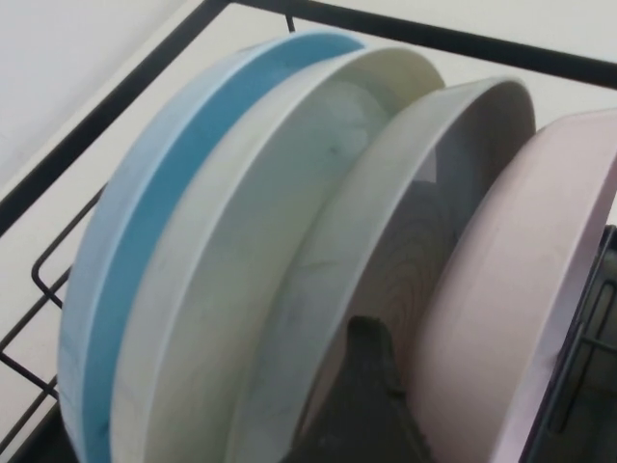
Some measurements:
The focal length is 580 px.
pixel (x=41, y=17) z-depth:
46.2cm
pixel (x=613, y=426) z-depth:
26.2cm
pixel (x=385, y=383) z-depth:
8.5cm
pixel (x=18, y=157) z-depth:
47.6cm
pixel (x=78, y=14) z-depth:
48.8cm
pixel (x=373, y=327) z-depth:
10.8cm
